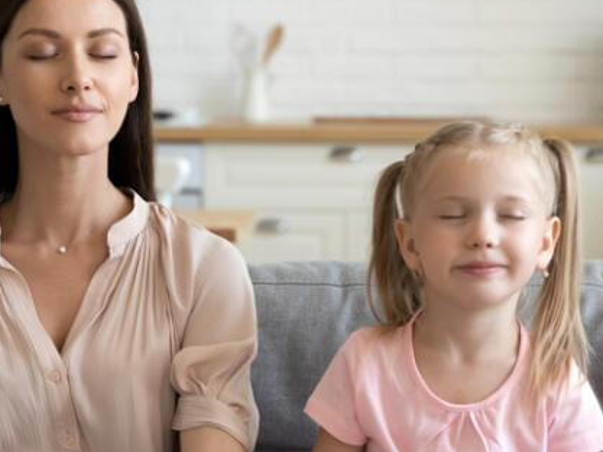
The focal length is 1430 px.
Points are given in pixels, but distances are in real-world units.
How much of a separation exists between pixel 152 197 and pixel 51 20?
0.88 feet

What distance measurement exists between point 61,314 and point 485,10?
11.2ft

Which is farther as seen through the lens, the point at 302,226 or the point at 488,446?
the point at 302,226

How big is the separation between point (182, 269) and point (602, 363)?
52 centimetres

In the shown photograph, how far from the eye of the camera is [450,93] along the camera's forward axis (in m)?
4.88

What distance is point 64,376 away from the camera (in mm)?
1595

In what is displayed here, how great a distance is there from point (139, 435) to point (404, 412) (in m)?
0.30

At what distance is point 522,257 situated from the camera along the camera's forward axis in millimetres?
1531

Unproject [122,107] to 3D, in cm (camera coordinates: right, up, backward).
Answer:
(-21, 14, -167)

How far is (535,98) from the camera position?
487 centimetres

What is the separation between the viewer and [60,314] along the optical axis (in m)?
1.66

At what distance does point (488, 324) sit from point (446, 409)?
4.3 inches

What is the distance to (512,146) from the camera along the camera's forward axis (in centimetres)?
156

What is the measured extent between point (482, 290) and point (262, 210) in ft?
9.37

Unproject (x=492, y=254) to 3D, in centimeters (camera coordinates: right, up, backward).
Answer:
(20, -3, -151)

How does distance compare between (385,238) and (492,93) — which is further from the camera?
(492,93)

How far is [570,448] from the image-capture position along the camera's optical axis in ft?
5.11

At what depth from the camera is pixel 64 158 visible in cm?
168

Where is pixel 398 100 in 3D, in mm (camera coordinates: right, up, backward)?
(326, 425, -4892)

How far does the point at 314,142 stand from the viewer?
4.32 m

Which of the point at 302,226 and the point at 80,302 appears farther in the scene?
the point at 302,226
